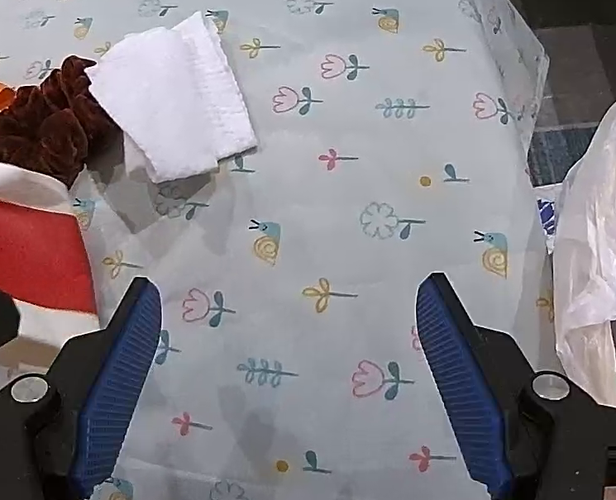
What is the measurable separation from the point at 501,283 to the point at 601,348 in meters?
0.054

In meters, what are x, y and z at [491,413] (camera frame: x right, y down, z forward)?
(0.030, 0.028, 0.080)

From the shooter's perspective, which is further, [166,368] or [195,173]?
[195,173]

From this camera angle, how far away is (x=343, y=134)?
0.235 meters

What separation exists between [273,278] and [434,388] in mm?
81

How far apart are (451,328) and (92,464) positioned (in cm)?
7.2

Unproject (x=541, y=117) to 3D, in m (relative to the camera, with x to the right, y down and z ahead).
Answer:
(0.354, -0.186, 0.696)

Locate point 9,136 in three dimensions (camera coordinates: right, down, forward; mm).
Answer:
(-161, -55, 238)

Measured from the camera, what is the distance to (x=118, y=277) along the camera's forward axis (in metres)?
0.229

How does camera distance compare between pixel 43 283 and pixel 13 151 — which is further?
pixel 13 151

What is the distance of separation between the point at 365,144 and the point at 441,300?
0.439 feet

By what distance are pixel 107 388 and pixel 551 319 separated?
173mm

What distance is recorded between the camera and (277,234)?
225mm

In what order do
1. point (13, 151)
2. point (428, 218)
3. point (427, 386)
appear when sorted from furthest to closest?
point (13, 151), point (428, 218), point (427, 386)

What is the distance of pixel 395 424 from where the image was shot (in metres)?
0.192

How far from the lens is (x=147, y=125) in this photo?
0.218 m

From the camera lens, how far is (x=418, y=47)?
24.3 centimetres

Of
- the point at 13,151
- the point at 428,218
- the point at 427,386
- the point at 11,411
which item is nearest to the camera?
the point at 11,411

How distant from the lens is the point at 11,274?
0.191 meters

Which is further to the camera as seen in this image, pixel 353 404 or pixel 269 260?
pixel 269 260

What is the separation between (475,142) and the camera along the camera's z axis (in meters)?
0.223

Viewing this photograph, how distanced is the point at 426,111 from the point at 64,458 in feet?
0.696

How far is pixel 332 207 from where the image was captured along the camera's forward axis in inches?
8.83
